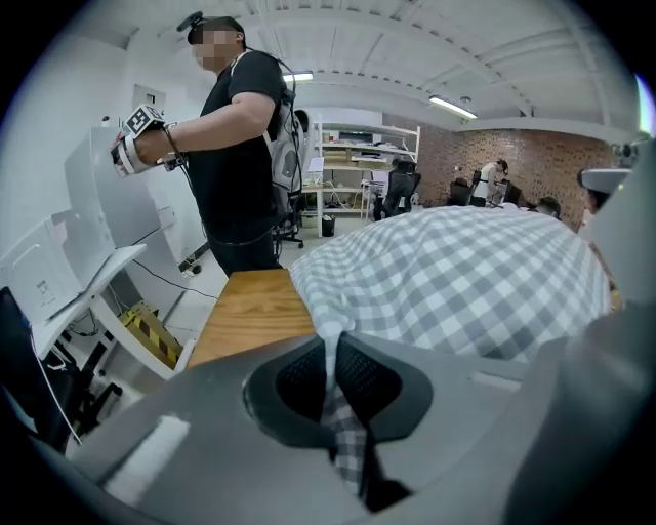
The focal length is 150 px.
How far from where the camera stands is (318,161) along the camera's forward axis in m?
2.578

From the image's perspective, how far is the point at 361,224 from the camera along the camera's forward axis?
306.0cm

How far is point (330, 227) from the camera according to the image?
2422 millimetres
